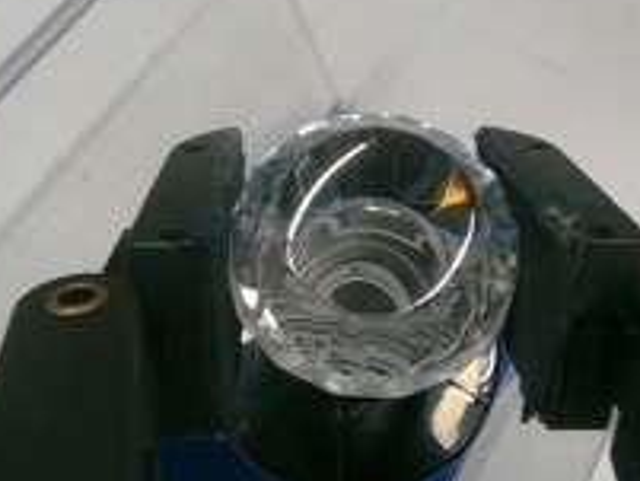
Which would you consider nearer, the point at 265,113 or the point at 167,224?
the point at 167,224

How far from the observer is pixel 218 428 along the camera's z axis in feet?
0.290

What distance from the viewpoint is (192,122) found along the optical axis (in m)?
0.240

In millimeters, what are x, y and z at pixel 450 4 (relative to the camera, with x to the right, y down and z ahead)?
(49, -89, 259)

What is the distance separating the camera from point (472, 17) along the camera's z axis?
256 millimetres

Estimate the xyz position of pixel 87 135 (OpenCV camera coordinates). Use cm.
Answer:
(-8.0, -3.6, 23.9)

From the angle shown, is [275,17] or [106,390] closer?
[106,390]

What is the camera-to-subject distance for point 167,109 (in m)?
0.242

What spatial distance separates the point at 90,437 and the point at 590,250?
0.056 m

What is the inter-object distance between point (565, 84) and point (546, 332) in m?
0.180

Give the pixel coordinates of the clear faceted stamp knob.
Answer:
(374,259)

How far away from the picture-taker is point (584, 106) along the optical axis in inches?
9.41

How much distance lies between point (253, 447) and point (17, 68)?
19.7 cm

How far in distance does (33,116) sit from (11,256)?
5.4cm

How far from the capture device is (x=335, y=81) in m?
0.245

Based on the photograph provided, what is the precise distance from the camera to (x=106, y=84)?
0.811ft

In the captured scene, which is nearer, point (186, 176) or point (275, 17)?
point (186, 176)

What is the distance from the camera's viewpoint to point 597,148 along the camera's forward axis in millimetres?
232
